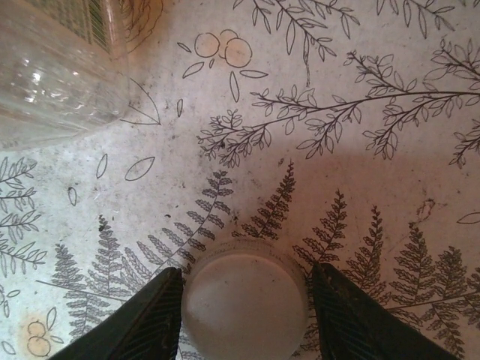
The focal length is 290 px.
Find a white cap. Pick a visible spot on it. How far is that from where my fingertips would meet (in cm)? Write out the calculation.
Where the fingertips would meet: at (247, 280), depth ≈ 9.6 cm
White cap: at (245, 316), depth ≈ 8.7 cm
Forward = object depth - fingertip depth = 8.7 - 9.6 = -0.9 cm
Right of the fingertips ≈ -0.1 cm
Down from the fingertips ≈ 0.8 cm
Total distance = √(forward² + right² + down²) = √((-0.9)² + (-0.1)² + 0.8²) = 1.2 cm
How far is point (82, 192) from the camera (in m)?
0.101
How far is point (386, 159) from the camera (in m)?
0.092
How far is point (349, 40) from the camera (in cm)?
9.1
